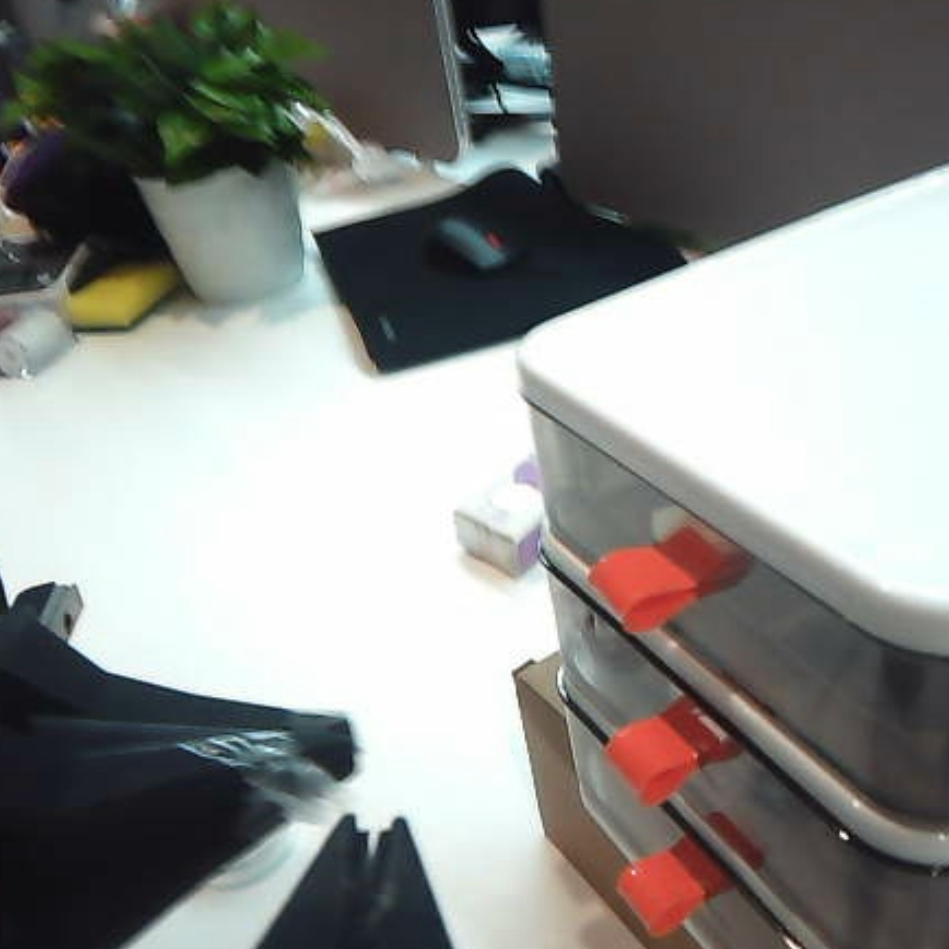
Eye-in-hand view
Q1. If we cropped this photo down to only its left half, would the potted plant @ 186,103 still be in it?
A1. yes

Q2. To push the plant pot @ 230,224 out of the shot without it ever being centred, should the camera turn left or right?
A2. right

Q3. With sorted(objs, key=lambda o: o.x), would the drawer @ 917,727 appear before or after a detection at the image's centre column?
A3. after

